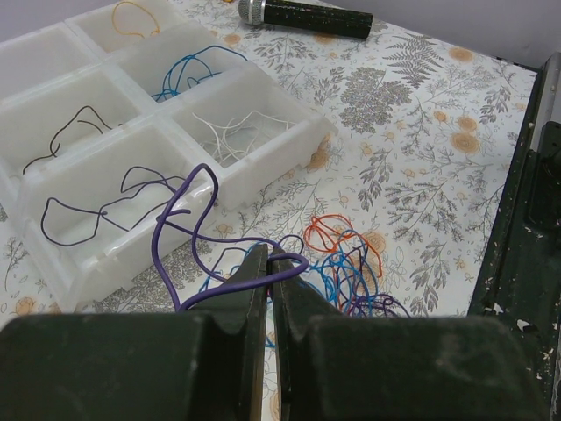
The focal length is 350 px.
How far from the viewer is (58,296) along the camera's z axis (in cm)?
30.8

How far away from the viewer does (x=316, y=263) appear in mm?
368

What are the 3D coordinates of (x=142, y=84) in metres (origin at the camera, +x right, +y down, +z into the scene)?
(-0.178, -0.175, 0.463)

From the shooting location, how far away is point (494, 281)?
37.3cm

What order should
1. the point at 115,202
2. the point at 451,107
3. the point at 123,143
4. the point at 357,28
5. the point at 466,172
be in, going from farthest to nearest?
the point at 357,28 → the point at 451,107 → the point at 466,172 → the point at 115,202 → the point at 123,143

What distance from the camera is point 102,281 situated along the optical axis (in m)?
0.306

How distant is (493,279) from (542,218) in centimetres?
10.9

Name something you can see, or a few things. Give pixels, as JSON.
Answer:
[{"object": "purple cable", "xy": [194, 234]}]

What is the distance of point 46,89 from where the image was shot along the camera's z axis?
39.2 cm

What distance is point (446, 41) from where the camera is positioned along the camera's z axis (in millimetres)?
651

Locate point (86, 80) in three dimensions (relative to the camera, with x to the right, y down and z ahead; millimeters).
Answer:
(-225, -160, 409)

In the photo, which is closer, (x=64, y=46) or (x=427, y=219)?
(x=427, y=219)

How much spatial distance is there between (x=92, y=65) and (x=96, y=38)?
0.116m

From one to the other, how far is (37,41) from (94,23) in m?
0.080

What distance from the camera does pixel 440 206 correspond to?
16.46 inches

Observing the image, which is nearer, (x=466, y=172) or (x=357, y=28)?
(x=466, y=172)

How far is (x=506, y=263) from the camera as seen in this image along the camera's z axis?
1.261 feet

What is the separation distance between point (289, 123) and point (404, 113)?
0.579 feet
